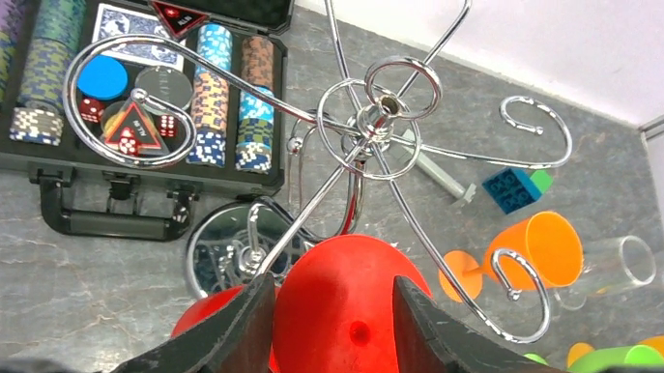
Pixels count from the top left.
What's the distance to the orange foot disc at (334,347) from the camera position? Depth: 14.9 cm.
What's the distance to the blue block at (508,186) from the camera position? Depth: 62.6 cm.
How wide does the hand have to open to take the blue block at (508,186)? It's about 6.3 cm across.
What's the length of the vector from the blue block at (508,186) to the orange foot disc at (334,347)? It comes to 55.1 cm.
